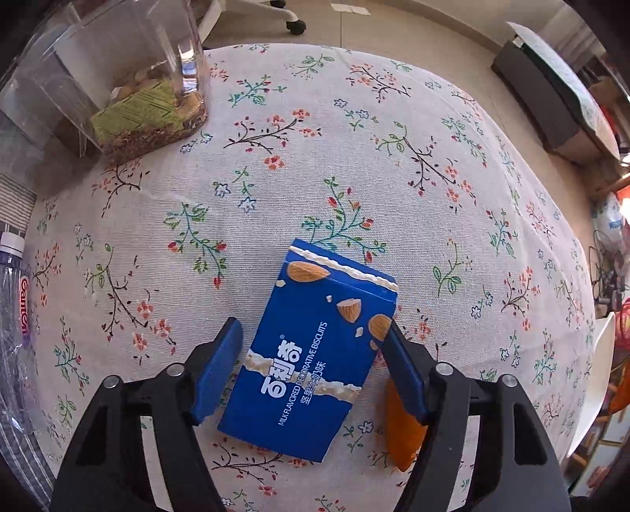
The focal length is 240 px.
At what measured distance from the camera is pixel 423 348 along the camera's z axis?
8.8cm

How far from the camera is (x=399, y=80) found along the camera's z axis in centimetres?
16.0

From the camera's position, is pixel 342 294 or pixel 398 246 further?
pixel 398 246

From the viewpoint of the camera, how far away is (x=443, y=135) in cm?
15.2

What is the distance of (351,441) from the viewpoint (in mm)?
109

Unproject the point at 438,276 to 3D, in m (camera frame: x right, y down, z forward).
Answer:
(0.076, 0.009, 0.129)

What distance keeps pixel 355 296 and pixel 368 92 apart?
0.16 metres

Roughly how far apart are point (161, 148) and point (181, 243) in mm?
76

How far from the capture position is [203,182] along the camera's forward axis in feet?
0.42

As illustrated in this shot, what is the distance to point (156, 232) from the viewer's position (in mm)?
121

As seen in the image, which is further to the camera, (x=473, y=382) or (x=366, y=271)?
(x=366, y=271)

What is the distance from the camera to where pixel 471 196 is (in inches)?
5.63

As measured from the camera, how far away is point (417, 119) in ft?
0.50

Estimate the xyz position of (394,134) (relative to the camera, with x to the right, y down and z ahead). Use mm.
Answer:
(59, -88, 146)

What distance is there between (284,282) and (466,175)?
153 millimetres

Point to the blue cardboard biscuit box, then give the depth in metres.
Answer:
(311, 355), 0.095 metres

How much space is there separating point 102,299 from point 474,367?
0.794 ft

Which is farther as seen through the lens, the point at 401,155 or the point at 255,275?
the point at 401,155
